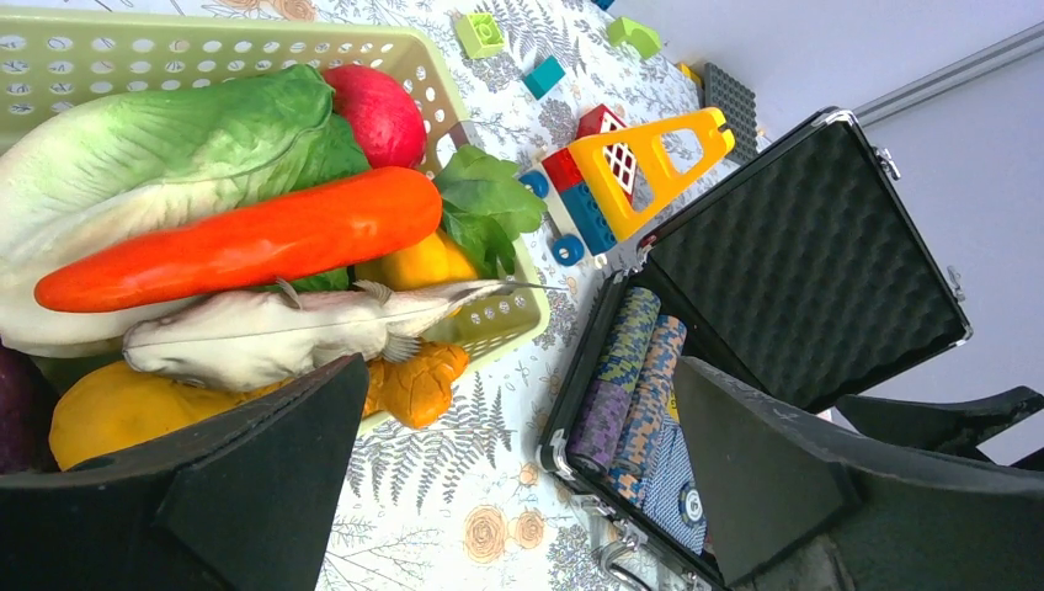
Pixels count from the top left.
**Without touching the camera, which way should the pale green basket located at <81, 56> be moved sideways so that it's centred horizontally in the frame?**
right

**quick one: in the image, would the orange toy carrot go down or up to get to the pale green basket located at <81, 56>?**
up

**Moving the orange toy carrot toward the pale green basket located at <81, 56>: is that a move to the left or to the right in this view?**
left

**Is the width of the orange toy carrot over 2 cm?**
yes

